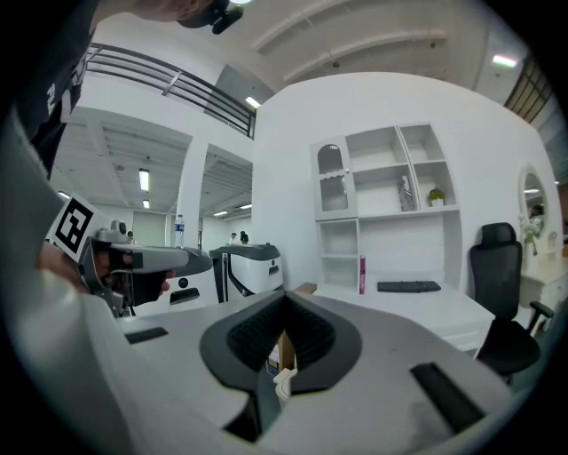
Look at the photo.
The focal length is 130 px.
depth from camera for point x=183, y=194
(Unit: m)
1.278 m
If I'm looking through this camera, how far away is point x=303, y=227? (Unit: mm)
1410 mm
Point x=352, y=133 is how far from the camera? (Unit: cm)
86.7 cm
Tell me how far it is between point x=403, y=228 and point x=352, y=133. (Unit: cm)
85.3 cm
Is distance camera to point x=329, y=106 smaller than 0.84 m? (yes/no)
no
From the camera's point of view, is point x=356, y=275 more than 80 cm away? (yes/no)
yes
